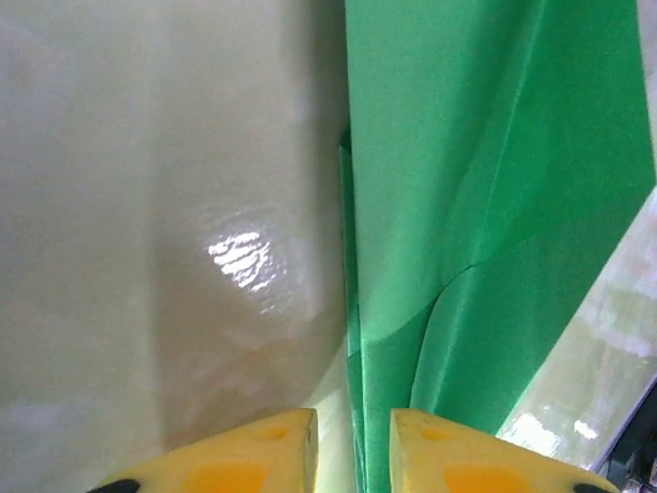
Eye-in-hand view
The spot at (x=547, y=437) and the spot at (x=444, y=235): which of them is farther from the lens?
spot at (x=547, y=437)
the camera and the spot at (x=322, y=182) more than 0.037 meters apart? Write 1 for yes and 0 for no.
1
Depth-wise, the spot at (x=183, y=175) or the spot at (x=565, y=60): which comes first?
spot at (x=183, y=175)
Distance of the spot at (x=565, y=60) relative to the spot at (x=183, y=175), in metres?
0.094
